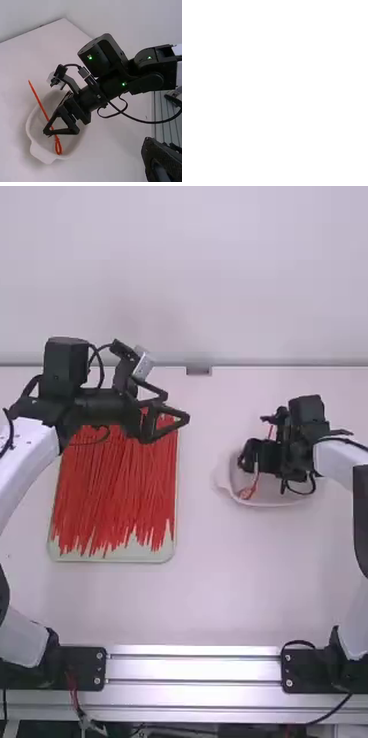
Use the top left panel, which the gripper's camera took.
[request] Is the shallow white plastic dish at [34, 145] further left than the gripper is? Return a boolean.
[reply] true
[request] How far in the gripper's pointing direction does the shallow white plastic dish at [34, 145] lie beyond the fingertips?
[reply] 0.165m
